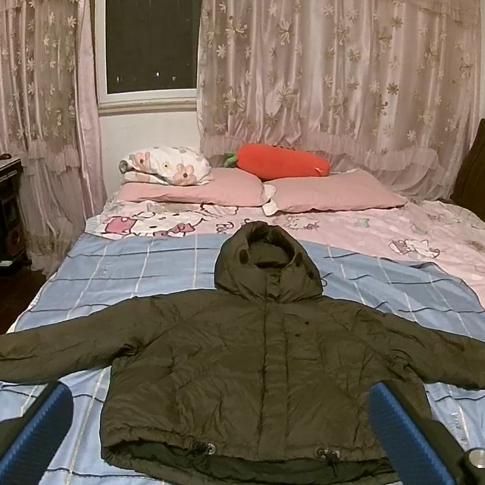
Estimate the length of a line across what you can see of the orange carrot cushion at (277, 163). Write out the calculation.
Physical size ≈ 55.0 cm
Edge pixels: (225, 157), (330, 171)
Apparent size = √((330 - 225)² + (171 - 157)²) = 106 px
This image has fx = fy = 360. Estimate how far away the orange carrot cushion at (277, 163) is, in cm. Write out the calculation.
Depth = focal length × physical size / apparent size = 360 × 55.0 / 106 = 186.8 cm
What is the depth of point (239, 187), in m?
1.62
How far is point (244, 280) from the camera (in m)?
0.90
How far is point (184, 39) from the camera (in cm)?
161.2
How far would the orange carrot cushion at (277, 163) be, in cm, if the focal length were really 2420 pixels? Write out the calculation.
Depth = focal length × physical size / apparent size = 2420 × 55.0 / 106 = 1255.7 cm
